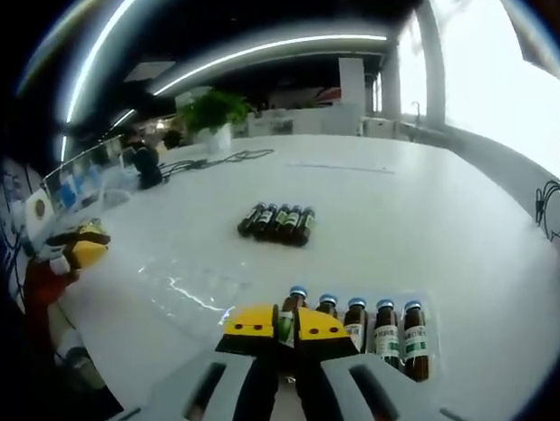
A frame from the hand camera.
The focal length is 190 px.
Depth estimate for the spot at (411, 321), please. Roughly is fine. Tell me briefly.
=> About 4 inches from the camera.
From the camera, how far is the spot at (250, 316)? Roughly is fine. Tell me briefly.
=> Depth: 4 inches.
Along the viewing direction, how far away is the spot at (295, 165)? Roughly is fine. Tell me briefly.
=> 20 inches.
